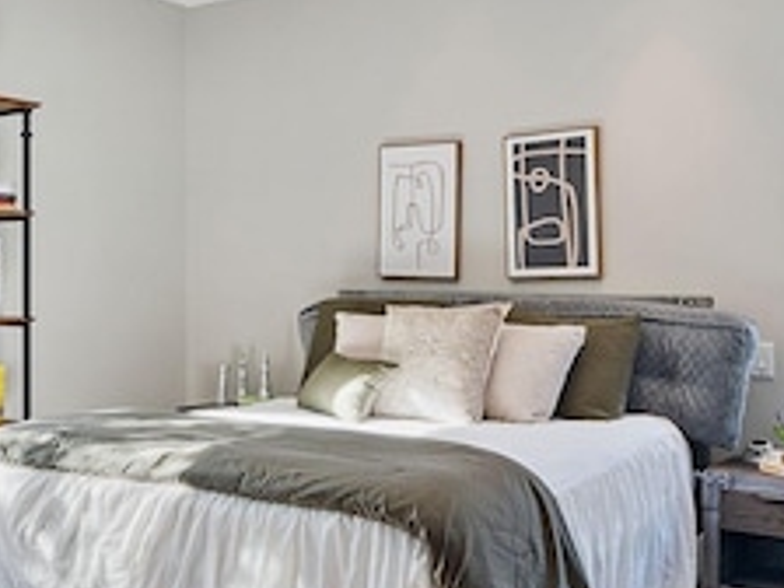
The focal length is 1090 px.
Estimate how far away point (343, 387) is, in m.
4.00
